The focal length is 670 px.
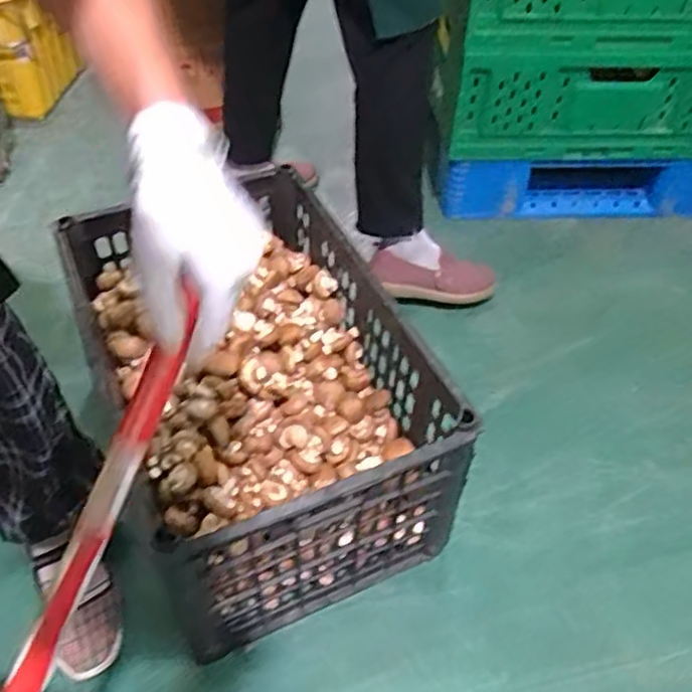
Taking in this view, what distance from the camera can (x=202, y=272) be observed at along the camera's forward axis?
392mm

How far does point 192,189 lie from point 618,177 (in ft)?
3.91

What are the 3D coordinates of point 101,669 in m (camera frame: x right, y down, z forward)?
(-0.291, 0.385, 0.797)

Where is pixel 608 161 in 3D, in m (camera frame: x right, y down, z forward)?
(0.515, -0.363, 1.318)

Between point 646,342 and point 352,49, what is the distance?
0.71m

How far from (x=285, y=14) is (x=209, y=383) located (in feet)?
2.58

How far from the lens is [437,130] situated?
4.630ft

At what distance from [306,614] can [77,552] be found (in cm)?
51.0

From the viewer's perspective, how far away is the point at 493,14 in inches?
45.32

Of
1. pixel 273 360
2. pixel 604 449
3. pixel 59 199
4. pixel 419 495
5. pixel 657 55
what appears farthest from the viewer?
pixel 59 199

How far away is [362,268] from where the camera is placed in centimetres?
88.1

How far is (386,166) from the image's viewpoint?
3.402 ft

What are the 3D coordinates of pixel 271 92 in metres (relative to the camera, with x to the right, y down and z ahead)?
(-0.146, -0.495, 1.306)

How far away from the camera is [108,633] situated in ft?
2.66

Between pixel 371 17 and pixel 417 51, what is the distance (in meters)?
0.09

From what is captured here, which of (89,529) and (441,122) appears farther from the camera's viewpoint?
(441,122)

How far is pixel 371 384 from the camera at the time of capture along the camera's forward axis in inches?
36.84

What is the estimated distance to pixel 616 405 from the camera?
1.09m

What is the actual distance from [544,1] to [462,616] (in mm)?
988

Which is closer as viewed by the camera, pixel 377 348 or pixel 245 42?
pixel 377 348

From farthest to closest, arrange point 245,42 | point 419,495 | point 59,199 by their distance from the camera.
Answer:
point 59,199
point 245,42
point 419,495

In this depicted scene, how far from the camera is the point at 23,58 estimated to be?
151.9 centimetres

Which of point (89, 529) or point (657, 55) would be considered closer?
point (89, 529)
